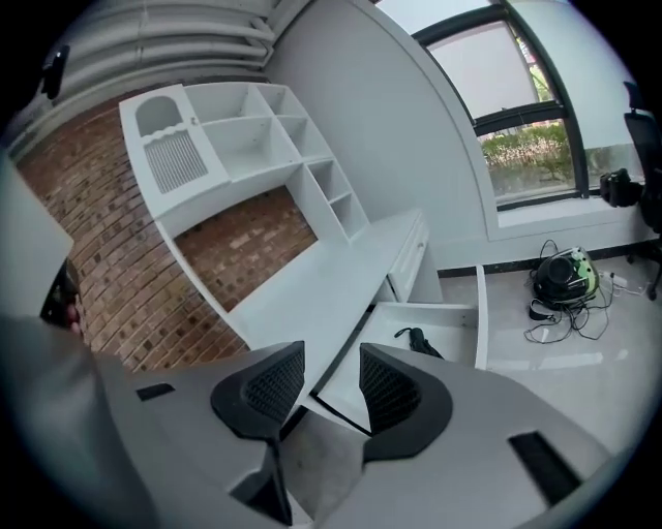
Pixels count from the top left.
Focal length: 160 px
1. How far back from the lens is the umbrella located at (421, 339) (metres)? Tell me briefly.
The depth of the umbrella located at (421, 339) is 0.355 metres.
2. What distance separates the point at (309, 205) from the camera (metres)? Tell me briefly.
From where the picture was taken, the point at (309, 205) is about 0.859 metres away.
3. What depth does the camera see the point at (358, 169) at (metres)? Tell me briefly.
Seen from the camera, the point at (358, 169) lies at a depth of 1.082 metres.
4. Work out how far the umbrella located at (421, 339) is from the point at (309, 205). Report lengths in metres. Tell me briefly.
The estimated distance from the point at (309, 205) to the umbrella located at (421, 339) is 0.826 metres.
